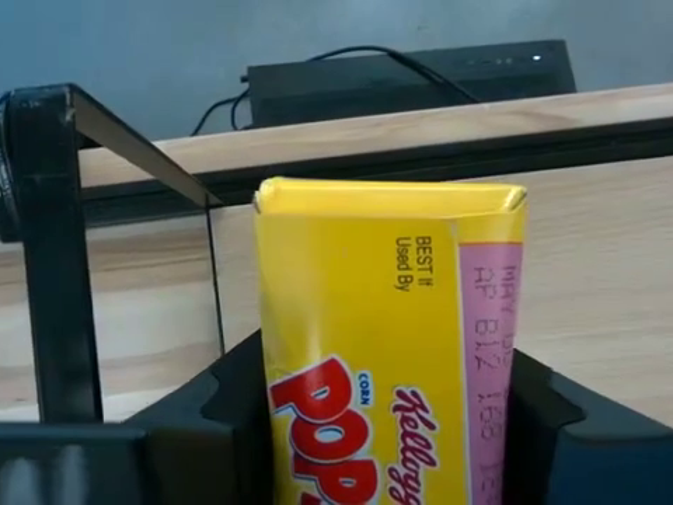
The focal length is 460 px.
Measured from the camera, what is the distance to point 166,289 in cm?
25.2

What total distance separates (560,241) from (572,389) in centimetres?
16.5

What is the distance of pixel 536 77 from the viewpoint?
2.085ft

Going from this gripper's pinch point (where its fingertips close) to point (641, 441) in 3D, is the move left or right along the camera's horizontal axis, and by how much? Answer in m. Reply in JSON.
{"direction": "right", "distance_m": 0.022}

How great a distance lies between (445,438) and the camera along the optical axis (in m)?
0.065

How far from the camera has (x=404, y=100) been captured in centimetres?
63.3

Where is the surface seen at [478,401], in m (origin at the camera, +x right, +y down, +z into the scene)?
(0.020, 0.021, 0.065)

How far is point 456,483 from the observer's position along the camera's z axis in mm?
65

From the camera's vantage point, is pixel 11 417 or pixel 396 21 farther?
pixel 396 21

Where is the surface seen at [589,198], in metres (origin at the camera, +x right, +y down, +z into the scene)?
(0.121, -0.026, 0.218)

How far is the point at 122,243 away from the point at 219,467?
231 mm

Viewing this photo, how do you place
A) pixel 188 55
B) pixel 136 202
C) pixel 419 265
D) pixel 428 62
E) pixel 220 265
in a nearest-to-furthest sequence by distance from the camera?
pixel 419 265, pixel 220 265, pixel 136 202, pixel 428 62, pixel 188 55

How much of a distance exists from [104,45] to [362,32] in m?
0.658

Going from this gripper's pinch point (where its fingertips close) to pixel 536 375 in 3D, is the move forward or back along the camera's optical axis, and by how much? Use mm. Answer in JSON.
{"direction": "back", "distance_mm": 36}

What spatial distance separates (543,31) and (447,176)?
1193mm

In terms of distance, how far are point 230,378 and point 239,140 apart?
195 mm

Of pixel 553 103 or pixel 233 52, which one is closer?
pixel 553 103

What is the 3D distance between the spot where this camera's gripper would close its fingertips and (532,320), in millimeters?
134

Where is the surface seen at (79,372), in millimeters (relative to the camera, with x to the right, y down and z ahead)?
(-45, 21, 77)

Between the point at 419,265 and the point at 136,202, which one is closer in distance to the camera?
the point at 419,265

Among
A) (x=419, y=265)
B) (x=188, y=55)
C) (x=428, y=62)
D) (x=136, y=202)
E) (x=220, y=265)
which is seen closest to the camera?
(x=419, y=265)

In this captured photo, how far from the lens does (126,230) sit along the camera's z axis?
252mm

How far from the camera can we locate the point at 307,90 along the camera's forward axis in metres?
0.629

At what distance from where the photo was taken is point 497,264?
6.3 centimetres

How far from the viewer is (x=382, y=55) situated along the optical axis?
2.088 feet

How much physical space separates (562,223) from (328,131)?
127mm

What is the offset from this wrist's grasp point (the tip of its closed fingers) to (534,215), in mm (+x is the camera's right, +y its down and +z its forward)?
(86, -38, 107)
